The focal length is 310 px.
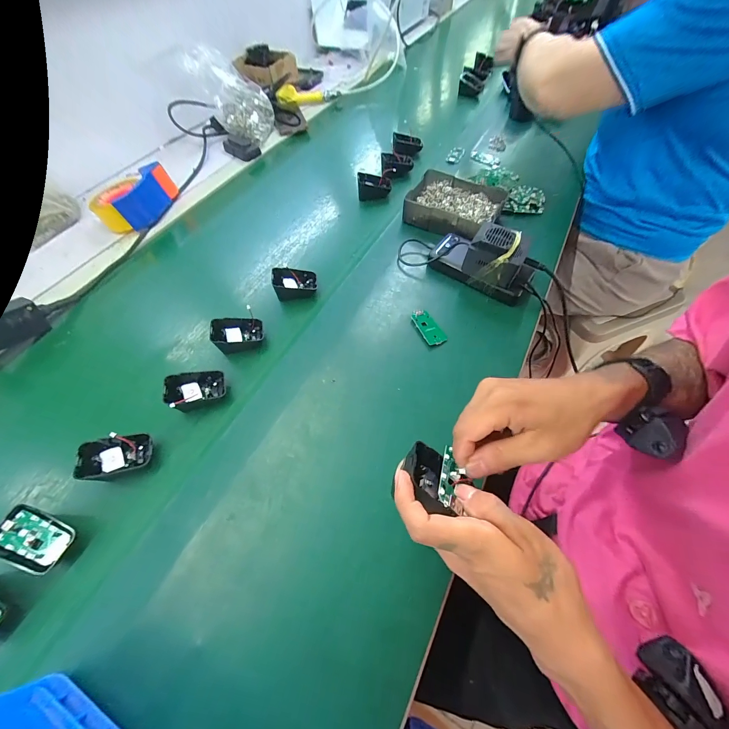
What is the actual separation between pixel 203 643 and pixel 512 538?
0.293 m

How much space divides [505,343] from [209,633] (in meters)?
0.466

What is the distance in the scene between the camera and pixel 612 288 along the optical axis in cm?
67.0

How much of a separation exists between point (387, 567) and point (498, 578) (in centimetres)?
13.9

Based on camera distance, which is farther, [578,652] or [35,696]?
[35,696]

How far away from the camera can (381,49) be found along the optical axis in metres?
1.024

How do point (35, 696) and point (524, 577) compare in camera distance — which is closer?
point (524, 577)

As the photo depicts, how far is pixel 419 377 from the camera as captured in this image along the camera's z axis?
41.3 cm

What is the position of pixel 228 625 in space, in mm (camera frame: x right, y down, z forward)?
(-128, 246, 292)

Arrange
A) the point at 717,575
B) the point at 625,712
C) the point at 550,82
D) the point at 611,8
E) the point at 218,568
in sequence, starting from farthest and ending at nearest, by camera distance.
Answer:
the point at 611,8 > the point at 550,82 > the point at 218,568 > the point at 717,575 > the point at 625,712

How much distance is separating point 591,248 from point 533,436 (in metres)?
0.605

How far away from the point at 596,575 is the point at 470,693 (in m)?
0.229

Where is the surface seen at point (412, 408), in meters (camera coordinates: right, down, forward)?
(0.061, 0.055, 0.390)

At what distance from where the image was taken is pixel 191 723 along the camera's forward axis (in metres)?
0.257

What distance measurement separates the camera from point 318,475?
1.157ft

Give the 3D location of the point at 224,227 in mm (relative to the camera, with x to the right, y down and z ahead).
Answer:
(-334, -328, 741)

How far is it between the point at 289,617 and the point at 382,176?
0.728 m

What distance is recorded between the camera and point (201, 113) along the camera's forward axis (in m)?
0.825

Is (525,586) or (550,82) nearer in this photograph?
(525,586)

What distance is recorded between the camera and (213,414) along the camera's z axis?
406 millimetres

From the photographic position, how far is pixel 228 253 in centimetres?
77.1

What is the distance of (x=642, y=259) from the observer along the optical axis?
2.011 ft

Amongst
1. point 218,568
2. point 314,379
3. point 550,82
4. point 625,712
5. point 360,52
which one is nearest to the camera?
point 625,712
